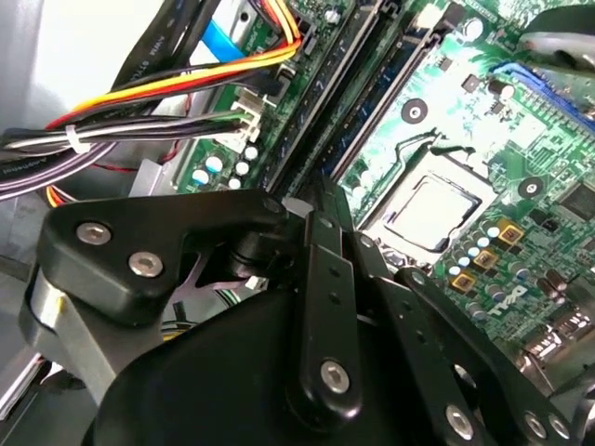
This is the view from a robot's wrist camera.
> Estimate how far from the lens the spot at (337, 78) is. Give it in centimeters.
15.0 centimeters
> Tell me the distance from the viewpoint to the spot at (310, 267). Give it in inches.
3.5 inches
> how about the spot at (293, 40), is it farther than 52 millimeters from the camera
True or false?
True
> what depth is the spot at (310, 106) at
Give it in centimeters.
15.0 centimeters
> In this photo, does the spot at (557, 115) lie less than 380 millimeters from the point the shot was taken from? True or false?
True
